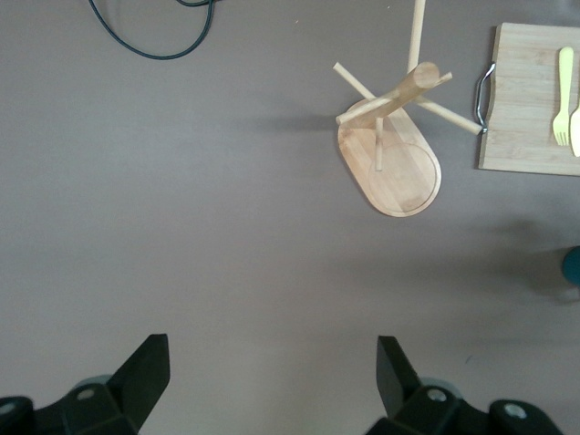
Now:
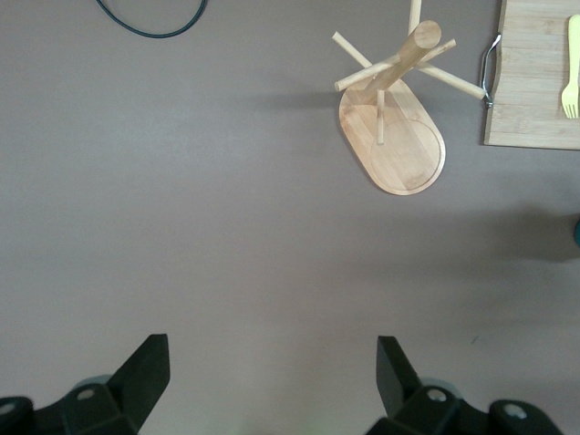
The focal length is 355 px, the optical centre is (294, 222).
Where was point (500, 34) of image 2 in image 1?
[494, 63]
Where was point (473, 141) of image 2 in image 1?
[468, 165]
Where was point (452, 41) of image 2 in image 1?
[449, 74]
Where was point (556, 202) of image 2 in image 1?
[548, 226]
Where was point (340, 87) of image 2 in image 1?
[341, 120]
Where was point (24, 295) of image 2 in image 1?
[19, 312]
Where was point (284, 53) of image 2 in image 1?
[285, 76]
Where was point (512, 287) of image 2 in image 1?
[506, 308]
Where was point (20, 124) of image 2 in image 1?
[21, 141]
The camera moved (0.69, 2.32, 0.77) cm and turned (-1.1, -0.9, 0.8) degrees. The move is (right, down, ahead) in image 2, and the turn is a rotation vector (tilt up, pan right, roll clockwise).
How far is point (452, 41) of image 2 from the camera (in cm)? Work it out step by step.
In image 1: (449, 74)
Lens distortion: small
Without the rotation = (449, 74) rotated by (1.1, 0.9, -0.8) degrees = (455, 63)
Parallax in y = 63 − 41 = 22 px
Pixels from centre = 63 − 222 = -159 px
Depth = (focal length × move down − pixels from centre × move ahead) / parallax = (355 × 2.32 − (-159) × 0.77) / 22 = (823.6 − (-122.43)) / 22 = 946.03 / 22 = 43.0 cm
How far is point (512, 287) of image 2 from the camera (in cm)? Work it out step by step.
In image 1: (506, 308)
Lens distortion: small
Without the rotation = (506, 308) rotated by (1.1, 0.9, -0.8) degrees = (514, 299)
Parallax in y = 299 − 287 = 12 px
Pixels from centre = 299 − 222 = 77 px
Depth = (focal length × move down − pixels from centre × move ahead) / parallax = (355 × 2.32 − 77 × 0.77) / 12 = (823.6 − 59.29) / 12 = 764.31 / 12 = 63.7 cm
